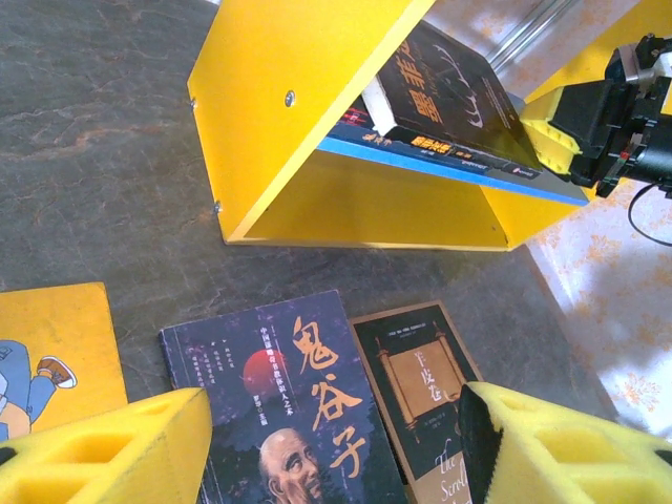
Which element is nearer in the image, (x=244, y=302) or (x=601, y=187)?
(x=244, y=302)

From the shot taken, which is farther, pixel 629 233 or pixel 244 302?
pixel 629 233

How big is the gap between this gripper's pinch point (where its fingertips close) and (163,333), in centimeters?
22.3

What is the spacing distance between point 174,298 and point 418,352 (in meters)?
0.240

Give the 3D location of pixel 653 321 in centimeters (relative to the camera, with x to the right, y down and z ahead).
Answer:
(49.0, 10.5, 62.1)

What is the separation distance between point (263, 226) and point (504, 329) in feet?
1.212

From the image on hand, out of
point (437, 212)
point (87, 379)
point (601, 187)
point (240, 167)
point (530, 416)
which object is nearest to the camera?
point (530, 416)

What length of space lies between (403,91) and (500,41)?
631 mm

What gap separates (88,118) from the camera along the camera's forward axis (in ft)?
1.140

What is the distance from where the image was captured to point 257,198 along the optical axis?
32.0 centimetres

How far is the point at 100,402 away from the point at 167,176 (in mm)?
200

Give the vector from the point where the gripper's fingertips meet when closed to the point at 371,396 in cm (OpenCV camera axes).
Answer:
(3.2, 8.4, 24.9)

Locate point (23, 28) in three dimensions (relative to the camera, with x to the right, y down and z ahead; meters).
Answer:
(-0.266, -0.194, 0.354)

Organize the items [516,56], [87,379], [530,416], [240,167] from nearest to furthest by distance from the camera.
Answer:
[530,416]
[87,379]
[240,167]
[516,56]

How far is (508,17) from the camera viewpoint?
732 millimetres

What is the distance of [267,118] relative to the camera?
0.309 meters

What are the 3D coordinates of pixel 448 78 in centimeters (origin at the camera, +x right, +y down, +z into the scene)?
(10.1, -15.0, 35.2)

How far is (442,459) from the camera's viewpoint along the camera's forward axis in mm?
366

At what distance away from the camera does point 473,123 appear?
13.60 inches

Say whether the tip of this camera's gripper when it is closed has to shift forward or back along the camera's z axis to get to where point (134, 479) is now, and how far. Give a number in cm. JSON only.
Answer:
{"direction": "back", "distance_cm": 3.3}

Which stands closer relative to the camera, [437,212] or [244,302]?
[244,302]

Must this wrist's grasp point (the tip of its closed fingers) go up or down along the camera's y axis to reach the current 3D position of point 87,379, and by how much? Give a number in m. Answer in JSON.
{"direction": "down", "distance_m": 0.040}

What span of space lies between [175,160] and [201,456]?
0.338 meters

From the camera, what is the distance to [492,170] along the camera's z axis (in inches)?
16.33

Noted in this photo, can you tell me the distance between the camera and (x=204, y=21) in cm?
51.4

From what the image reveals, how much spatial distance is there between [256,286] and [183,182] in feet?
0.379

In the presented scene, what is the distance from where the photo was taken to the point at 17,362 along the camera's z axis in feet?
0.741
